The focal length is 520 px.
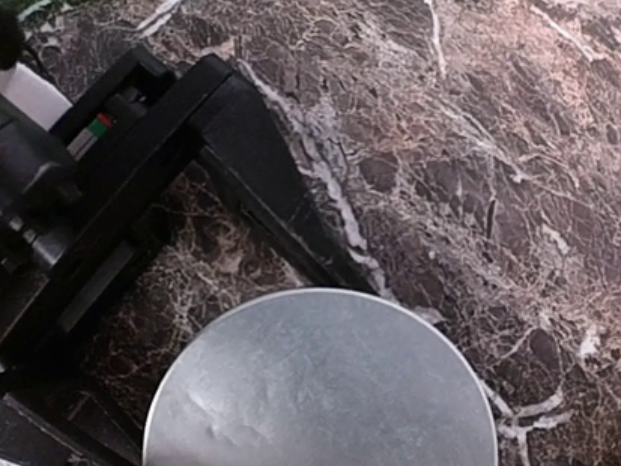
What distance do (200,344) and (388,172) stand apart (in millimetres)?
116

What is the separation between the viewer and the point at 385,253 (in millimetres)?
194

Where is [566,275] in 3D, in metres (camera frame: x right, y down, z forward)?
(0.107, 0.018, 0.198)

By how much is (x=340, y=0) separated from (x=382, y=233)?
112mm

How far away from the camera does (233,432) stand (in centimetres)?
10.9

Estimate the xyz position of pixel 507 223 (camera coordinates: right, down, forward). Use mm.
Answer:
(81, -4, 201)

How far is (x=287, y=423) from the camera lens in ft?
0.36

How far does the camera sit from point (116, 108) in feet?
0.40

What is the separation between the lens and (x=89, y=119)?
121 millimetres

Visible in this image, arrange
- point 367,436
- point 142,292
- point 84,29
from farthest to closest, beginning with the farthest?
point 84,29, point 142,292, point 367,436

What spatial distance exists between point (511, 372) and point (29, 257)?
0.17 meters

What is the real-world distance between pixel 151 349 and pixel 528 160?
0.566ft

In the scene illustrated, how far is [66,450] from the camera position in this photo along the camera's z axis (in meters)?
0.12

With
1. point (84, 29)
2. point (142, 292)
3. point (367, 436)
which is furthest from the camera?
point (84, 29)

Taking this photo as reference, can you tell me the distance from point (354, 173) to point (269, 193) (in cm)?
7.9

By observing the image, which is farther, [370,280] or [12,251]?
[370,280]

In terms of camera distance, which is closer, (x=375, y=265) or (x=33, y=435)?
(x=33, y=435)

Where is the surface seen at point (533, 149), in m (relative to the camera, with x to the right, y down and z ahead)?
(0.098, -0.037, 0.211)

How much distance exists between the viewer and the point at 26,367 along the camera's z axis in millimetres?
135

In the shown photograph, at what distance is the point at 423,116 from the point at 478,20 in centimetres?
6.6

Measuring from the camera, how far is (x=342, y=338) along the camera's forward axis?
0.12 m

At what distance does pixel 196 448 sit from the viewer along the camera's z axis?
10.8 cm

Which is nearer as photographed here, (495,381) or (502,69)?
(495,381)
